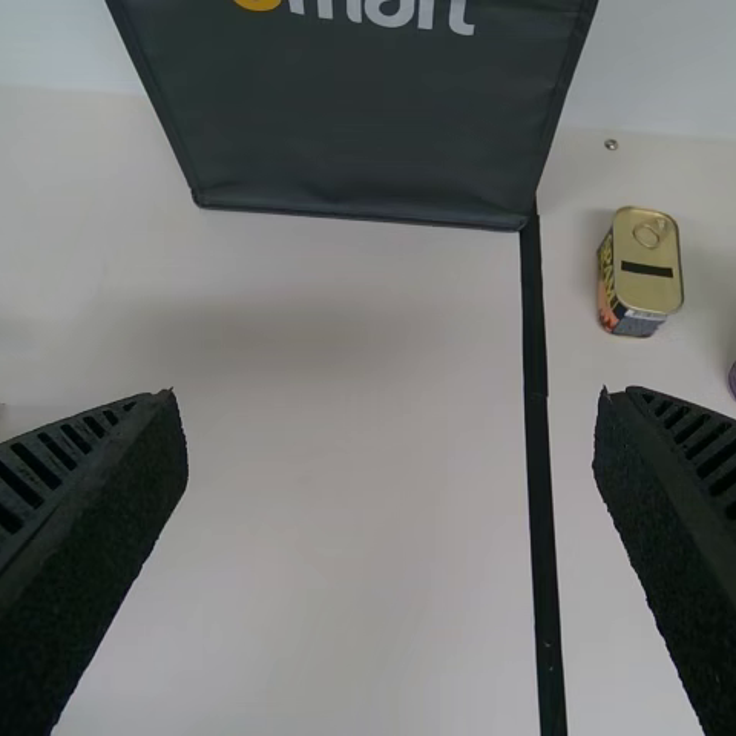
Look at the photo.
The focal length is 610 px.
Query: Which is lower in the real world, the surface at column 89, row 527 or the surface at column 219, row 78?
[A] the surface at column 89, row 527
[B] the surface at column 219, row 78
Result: B
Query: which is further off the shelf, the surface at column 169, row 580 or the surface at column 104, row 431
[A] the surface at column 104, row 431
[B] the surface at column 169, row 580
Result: A
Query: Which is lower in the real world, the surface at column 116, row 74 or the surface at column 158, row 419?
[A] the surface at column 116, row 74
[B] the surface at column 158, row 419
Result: A
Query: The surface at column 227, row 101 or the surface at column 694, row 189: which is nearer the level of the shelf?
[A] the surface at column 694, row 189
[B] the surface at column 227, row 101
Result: A
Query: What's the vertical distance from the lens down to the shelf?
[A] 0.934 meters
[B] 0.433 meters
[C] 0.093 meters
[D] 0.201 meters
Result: B
